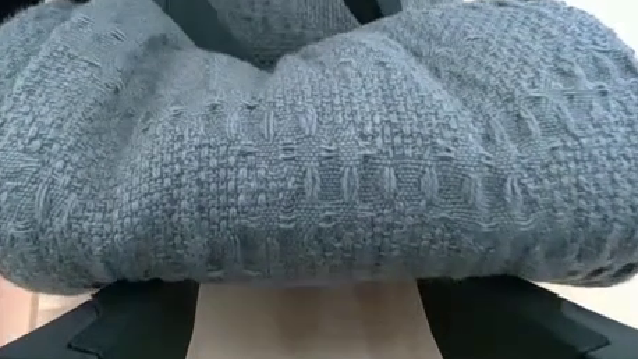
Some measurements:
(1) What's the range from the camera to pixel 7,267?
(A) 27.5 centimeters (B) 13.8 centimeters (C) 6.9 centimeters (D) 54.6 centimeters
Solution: C
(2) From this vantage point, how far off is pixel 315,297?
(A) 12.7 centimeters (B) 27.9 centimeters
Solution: A
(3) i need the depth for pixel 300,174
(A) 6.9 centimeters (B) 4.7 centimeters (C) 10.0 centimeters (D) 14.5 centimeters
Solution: A
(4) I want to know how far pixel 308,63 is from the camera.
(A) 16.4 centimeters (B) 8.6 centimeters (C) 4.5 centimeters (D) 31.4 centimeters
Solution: B
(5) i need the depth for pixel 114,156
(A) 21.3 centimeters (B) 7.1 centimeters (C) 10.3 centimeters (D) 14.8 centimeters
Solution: B
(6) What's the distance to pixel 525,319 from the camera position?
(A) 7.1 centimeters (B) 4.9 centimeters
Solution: A
